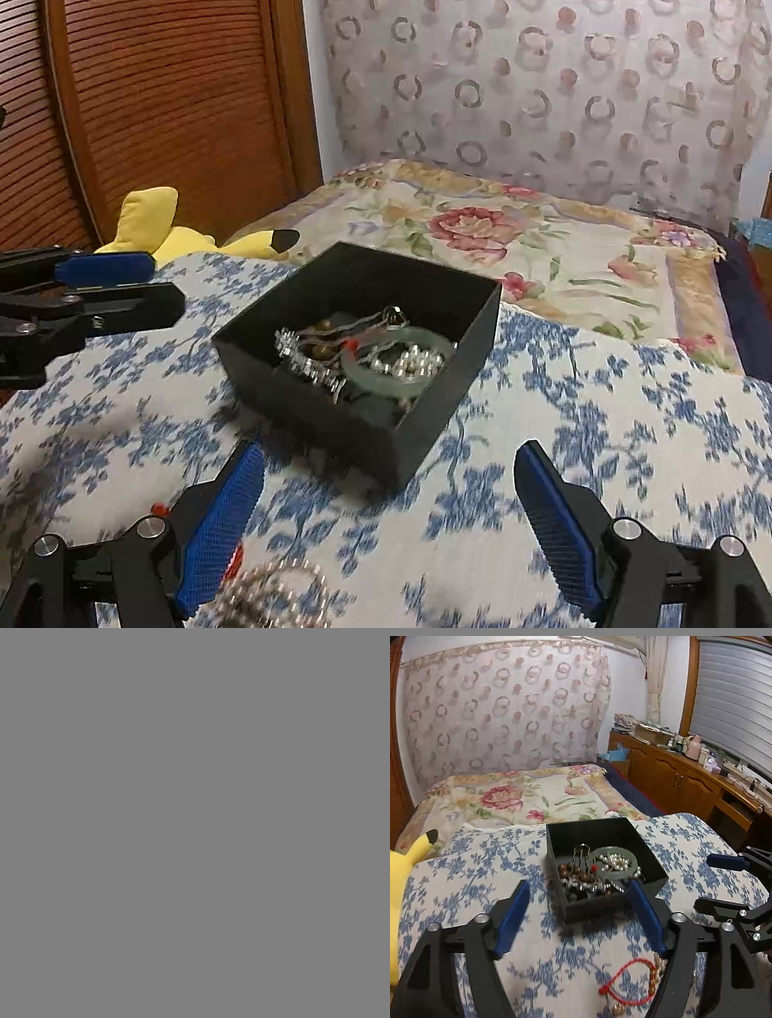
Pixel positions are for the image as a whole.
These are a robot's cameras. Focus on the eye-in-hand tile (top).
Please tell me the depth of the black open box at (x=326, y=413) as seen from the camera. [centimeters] Somewhere near 18.0cm.
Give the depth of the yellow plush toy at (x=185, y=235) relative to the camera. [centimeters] Roughly 66.5cm from the viewpoint.
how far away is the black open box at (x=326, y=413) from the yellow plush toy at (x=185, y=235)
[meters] They're about 0.627m apart.
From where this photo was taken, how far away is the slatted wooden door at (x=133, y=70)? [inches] Estimated at 26.2in.
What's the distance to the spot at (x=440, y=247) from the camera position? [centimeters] Its depth is about 97.6cm.
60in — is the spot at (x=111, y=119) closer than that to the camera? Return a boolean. True
